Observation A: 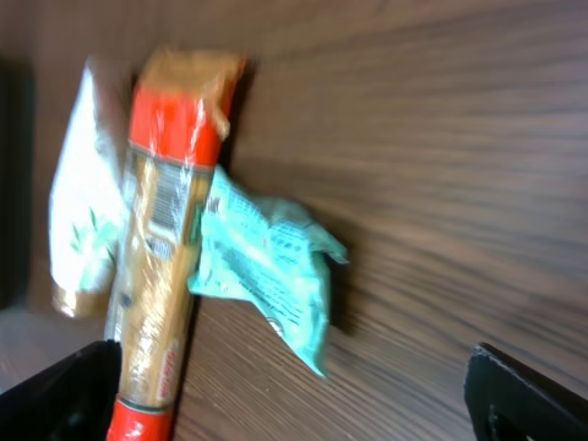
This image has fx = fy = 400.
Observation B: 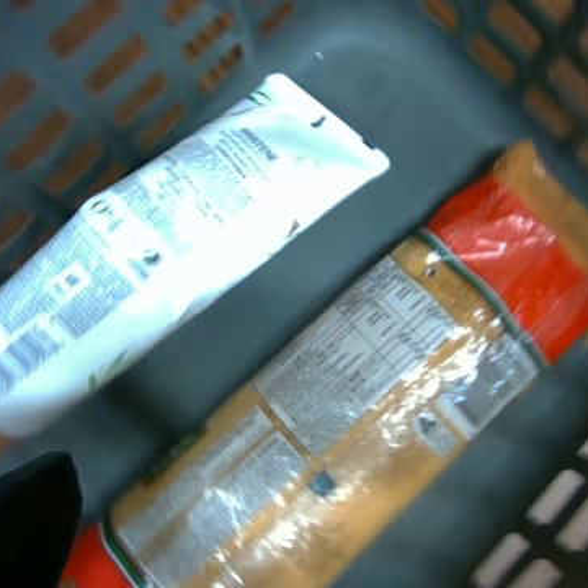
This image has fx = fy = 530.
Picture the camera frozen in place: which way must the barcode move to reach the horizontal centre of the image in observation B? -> Right.
